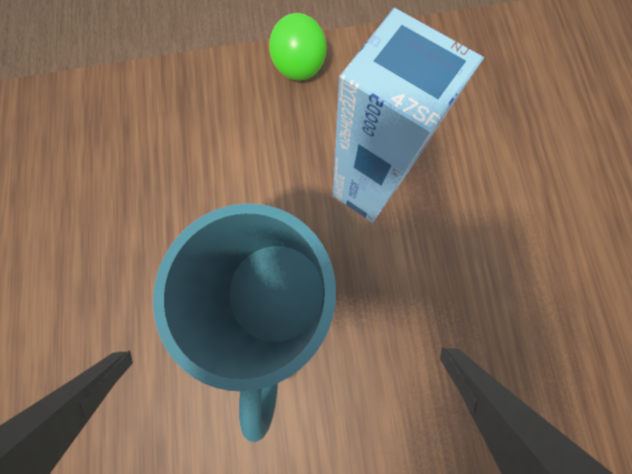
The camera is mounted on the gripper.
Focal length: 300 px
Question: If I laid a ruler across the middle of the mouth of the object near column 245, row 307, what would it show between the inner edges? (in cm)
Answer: ~7.2 cm

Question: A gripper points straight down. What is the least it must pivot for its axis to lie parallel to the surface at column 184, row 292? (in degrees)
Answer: ~0°

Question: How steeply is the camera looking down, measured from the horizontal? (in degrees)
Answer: ~79°

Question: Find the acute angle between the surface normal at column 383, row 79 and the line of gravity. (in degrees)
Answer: ~0°

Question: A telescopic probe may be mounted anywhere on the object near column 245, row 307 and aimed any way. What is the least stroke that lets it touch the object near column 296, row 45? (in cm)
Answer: ~12.5 cm

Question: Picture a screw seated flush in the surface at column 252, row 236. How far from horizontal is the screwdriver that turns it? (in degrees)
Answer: ~2°

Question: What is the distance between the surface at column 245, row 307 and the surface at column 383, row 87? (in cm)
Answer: ~16.9 cm

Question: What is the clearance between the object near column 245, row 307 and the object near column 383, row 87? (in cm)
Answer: ~4.3 cm

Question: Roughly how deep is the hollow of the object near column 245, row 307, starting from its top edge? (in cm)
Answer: ~8.4 cm

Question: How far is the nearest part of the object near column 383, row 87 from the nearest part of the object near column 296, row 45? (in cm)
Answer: ~7.6 cm

